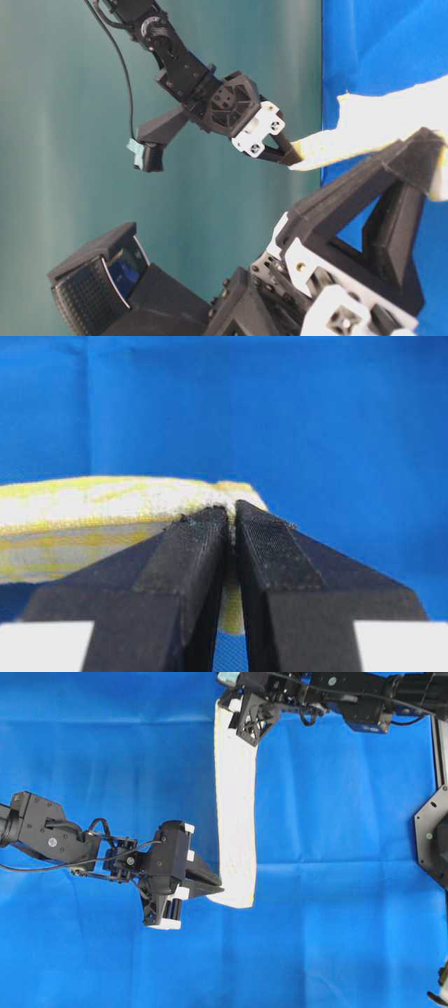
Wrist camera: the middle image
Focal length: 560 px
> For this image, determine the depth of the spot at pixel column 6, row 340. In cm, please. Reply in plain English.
The z-distance from the camera to the spot at pixel column 6, row 340 is 29.6 cm.
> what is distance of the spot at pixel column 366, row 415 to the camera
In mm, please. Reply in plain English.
From where the picture was taken, the spot at pixel column 366, row 415 is about 294 mm away.
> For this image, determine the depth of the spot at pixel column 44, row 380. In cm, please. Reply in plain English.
The spot at pixel column 44, row 380 lies at roughly 28.7 cm from the camera.
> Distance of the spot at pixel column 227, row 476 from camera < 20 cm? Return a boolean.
false
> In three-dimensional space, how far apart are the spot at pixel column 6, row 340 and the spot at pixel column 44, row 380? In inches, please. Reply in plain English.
The distance from the spot at pixel column 6, row 340 to the spot at pixel column 44, row 380 is 1.3 in.
